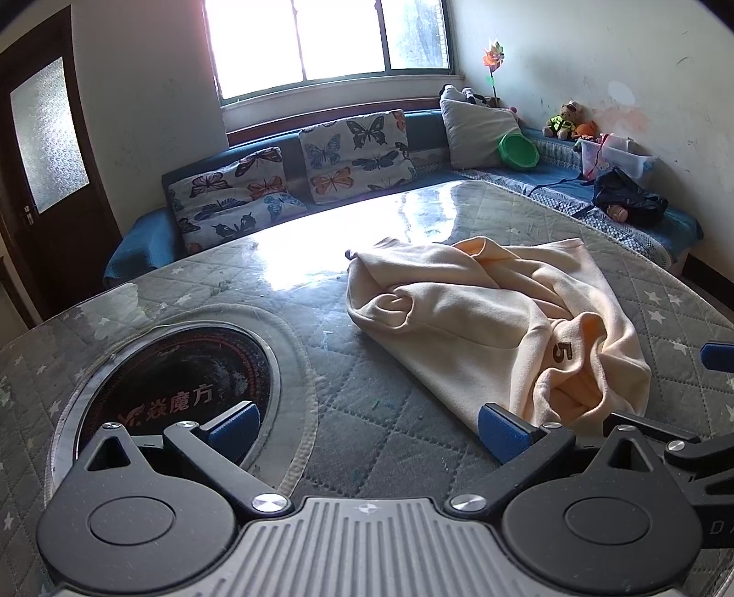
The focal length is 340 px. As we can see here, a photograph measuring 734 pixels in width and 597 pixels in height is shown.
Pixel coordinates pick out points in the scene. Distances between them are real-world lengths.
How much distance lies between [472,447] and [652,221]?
1571mm

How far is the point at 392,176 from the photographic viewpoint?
1.734 m

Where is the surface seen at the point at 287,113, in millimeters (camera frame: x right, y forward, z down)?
(-603, 2114, -1527)

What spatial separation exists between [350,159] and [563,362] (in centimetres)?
173.4

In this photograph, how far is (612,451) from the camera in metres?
0.072

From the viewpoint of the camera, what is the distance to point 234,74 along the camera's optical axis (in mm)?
1890

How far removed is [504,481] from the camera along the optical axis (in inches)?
2.69

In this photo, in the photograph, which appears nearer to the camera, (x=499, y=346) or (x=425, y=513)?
(x=425, y=513)

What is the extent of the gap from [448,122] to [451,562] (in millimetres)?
2228

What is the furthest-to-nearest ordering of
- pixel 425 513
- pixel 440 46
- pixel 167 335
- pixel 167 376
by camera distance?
pixel 440 46
pixel 167 335
pixel 167 376
pixel 425 513

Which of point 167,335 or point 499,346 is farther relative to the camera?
point 167,335

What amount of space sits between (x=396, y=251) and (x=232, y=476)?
33.0 centimetres

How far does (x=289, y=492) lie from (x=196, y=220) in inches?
61.68

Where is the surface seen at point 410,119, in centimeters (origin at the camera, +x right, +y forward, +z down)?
(23.9, 178.0, -121.4)

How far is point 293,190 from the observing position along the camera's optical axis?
1.691 meters

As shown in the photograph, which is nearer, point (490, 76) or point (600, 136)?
point (600, 136)

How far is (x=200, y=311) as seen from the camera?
0.383 m

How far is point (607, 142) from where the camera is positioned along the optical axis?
1.318 metres

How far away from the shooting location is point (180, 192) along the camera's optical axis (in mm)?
1437

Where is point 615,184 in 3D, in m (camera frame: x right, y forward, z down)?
(1.137, 1.190, -0.640)

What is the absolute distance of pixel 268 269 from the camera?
437mm

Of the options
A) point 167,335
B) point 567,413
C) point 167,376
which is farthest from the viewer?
point 167,335

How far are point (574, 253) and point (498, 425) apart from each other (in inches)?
13.02
